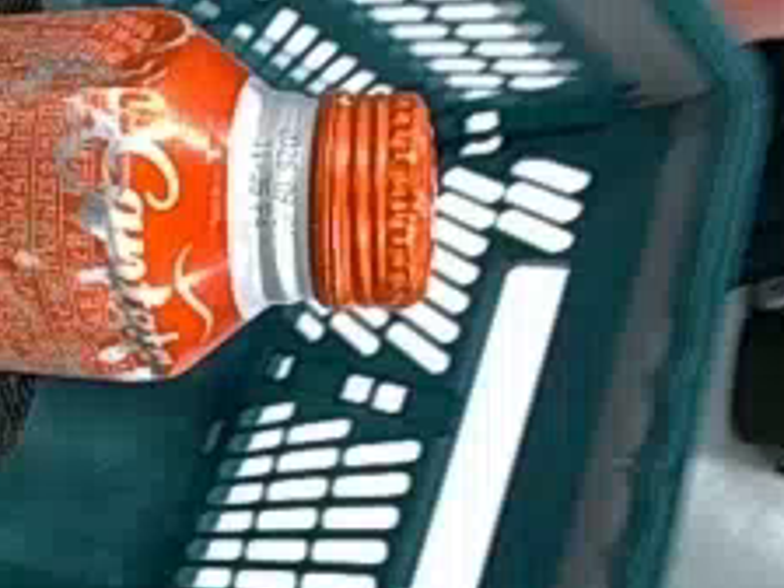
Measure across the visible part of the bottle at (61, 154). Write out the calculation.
True size ~ 6.4 cm
Opposite edges: (61, 15), (61, 372)
Size in pixels = 372 - 15 = 357 px
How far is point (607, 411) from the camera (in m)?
0.262
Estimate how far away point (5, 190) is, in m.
0.120
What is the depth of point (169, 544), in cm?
40.0
